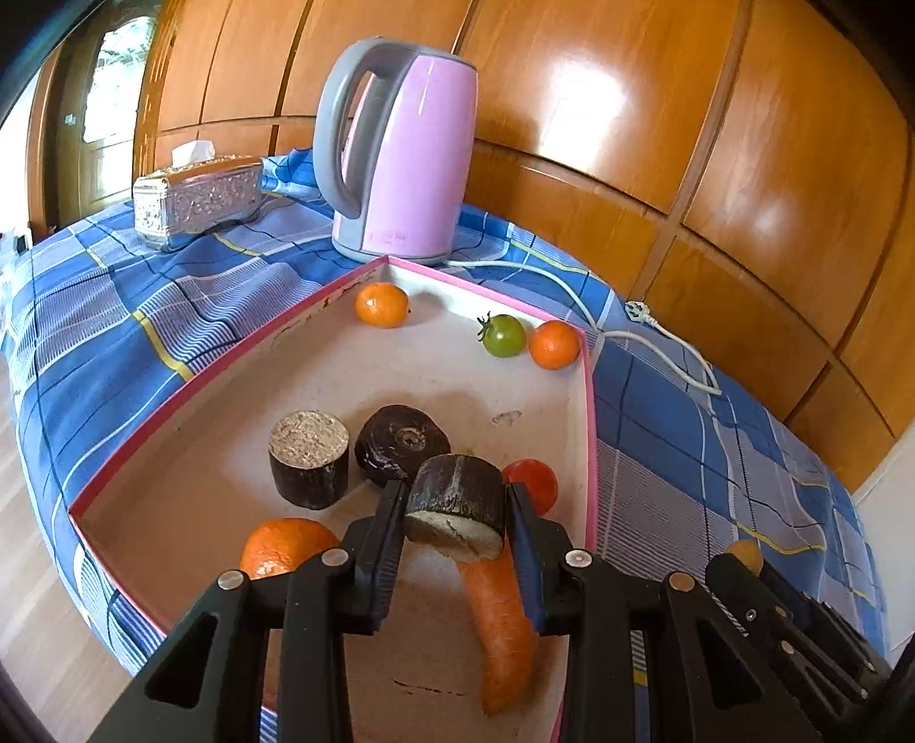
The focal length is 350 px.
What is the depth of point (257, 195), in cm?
37.9
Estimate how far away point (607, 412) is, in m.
0.262
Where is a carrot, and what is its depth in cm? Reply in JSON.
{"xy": [504, 623], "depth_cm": 10.3}
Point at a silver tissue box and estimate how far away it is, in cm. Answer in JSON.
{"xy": [194, 200], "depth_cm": 28.3}
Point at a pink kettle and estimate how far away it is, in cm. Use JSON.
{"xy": [400, 160], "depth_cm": 27.0}
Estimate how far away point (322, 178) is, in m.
0.246
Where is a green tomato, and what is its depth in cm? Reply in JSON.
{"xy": [504, 335], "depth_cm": 24.4}
